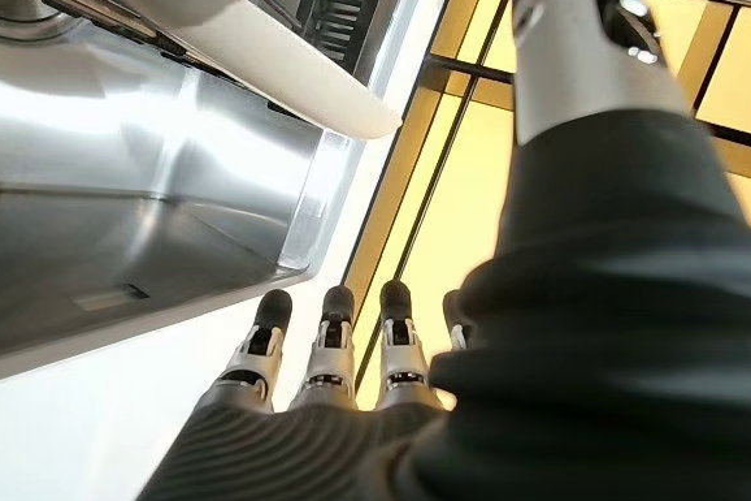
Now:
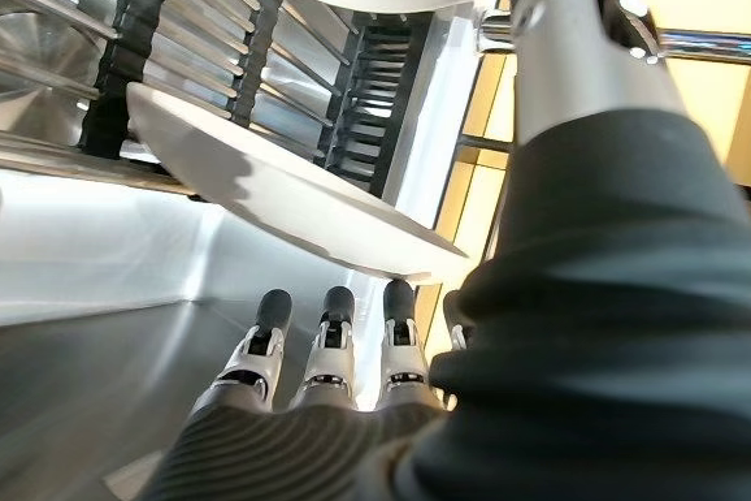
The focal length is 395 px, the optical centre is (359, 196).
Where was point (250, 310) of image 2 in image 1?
[216, 208]
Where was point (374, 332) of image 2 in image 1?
[329, 226]
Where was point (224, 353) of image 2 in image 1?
[188, 238]
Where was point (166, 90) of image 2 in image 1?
out of view
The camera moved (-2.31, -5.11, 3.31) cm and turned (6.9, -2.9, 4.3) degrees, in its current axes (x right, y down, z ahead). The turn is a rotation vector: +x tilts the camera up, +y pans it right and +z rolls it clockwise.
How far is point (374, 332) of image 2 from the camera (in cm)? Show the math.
Match in image 1: (329, 226)
Lens distortion: small
Corrected for the turn = (329, 226) rotated by (-6.9, 2.9, -4.3) degrees = (353, 276)
Shift in y = 276 − 332 = -56 px
Pixels from centre = 276 − 196 = 80 px
Depth = (focal length × move down − pixels from centre × move ahead) / shift = (395 × (-5.11) − 80 × 3.31) / (-56) = (-2018.45 − 264.8) / (-56) = -2283.25 / (-56) = 40.8 cm
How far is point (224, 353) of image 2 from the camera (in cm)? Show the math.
Match in image 1: (188, 238)
Lens distortion: small
Corrected for the turn = (188, 238) rotated by (-6.9, 2.9, -4.3) degrees = (213, 298)
Shift in y = 298 − 353 = -55 px
Pixels from centre = 298 − 196 = 102 px
Depth = (focal length × move down − pixels from centre × move ahead) / shift = (395 × (-5.11) − 102 × 3.31) / (-55) = (-2018.45 − 337.62) / (-55) = -2356.07 / (-55) = 42.8 cm
